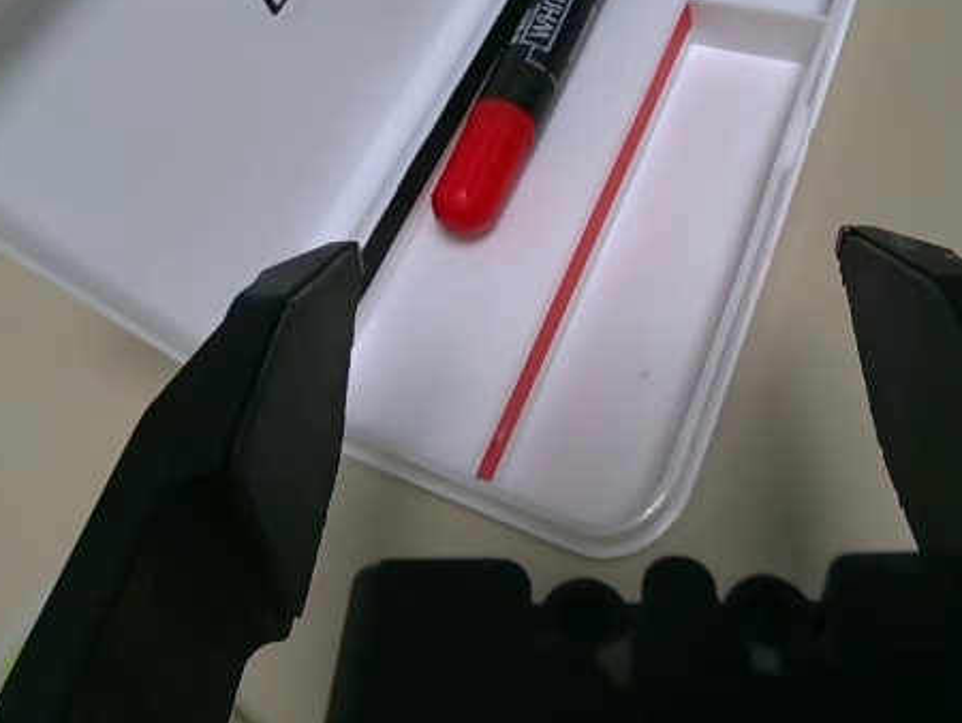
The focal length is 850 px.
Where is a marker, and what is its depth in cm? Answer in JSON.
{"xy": [531, 69], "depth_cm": 21.1}
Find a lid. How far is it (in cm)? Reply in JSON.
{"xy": [199, 75], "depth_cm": 17.1}
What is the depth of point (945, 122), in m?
0.204
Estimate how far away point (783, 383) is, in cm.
17.7
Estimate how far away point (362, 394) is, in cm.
18.8
